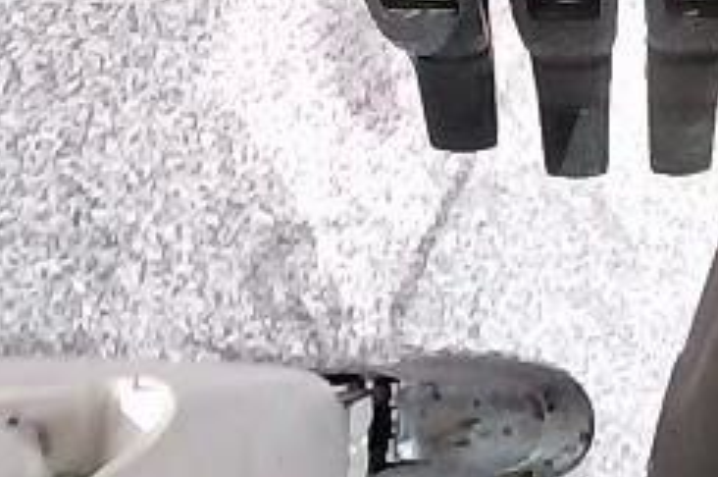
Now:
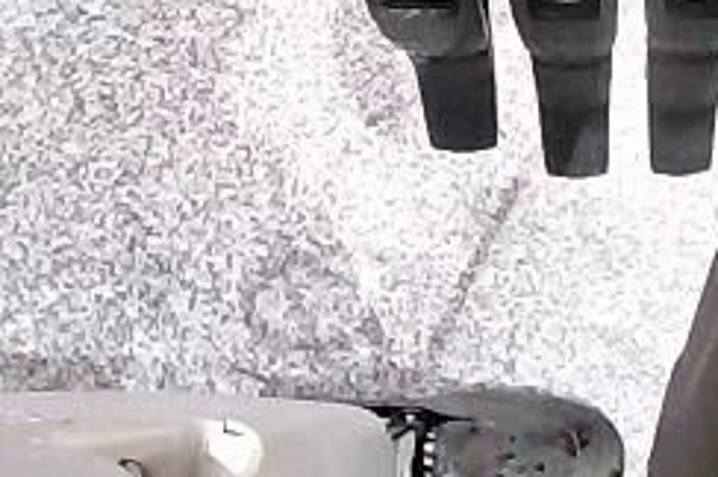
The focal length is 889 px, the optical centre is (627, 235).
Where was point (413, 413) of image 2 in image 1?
[372, 379]
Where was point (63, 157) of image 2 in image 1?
[1, 129]
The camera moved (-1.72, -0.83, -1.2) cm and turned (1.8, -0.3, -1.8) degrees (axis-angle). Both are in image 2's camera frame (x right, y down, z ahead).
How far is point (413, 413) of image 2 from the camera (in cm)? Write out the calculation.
Match in image 1: (372, 379)
Lens distortion: small
Corrected for the turn = (372, 379) rotated by (-1.8, 0.3, 1.8) degrees = (371, 400)
Shift in x = 371 − 413 = -42 px
Pixels from centre = 371 − 627 = -256 px
Depth = (focal length × move right − pixels from centre × move ahead) / shift = (889 × (-1.72) − (-256) × (-1.2)) / (-42) = (-1529.08 − 307.2) / (-42) = -1836.28 / (-42) = 43.7 cm
